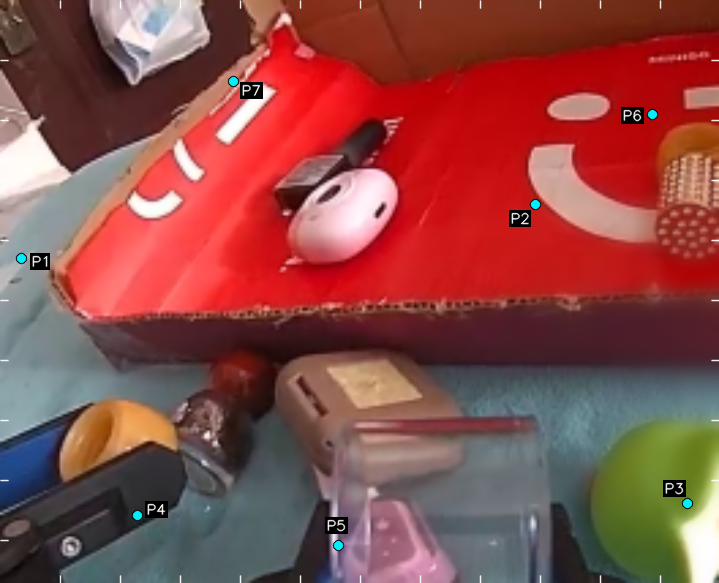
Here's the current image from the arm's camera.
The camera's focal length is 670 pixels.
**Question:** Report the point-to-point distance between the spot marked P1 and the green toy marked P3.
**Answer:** Approximately 0.579 meters

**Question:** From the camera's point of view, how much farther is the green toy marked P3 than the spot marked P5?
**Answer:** Approximately 0.022 meters

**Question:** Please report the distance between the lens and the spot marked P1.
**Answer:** Approximately 0.553 meters

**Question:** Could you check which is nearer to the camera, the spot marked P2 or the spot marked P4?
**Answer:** The spot marked P4

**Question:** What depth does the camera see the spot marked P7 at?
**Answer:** Approximately 0.398 meters

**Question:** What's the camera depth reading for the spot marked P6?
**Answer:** Approximately 0.294 meters

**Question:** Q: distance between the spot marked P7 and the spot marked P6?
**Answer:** Approximately 0.247 meters

